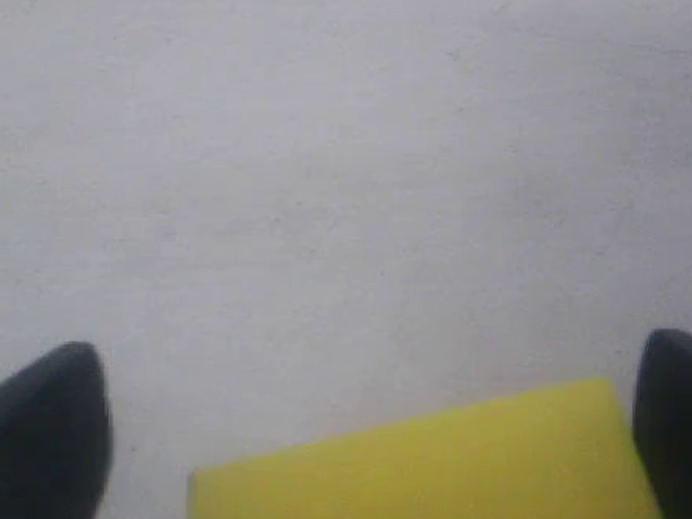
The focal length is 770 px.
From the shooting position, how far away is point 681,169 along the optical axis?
0.200 m

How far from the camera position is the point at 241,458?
17.8cm

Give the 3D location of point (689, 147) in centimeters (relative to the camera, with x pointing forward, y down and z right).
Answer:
(20.4, -3.0, 9.2)

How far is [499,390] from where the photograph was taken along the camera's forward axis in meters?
0.176

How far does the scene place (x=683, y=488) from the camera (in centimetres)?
9.3

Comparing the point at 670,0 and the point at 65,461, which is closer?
the point at 65,461

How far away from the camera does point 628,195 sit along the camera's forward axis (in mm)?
199

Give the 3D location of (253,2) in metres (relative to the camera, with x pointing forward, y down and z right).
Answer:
(0.268, -0.090, -0.032)

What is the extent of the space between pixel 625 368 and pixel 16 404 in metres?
0.078

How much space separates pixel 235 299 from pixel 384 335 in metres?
0.041

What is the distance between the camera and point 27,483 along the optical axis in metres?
0.088

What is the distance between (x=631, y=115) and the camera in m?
0.213

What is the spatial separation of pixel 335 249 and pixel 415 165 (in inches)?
1.35

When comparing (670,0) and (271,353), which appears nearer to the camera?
(271,353)

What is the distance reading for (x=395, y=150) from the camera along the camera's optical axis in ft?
0.723

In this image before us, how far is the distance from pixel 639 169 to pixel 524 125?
34 millimetres

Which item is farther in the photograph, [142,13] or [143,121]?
[142,13]

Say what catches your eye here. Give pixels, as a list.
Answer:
- yellow cube [423,516]
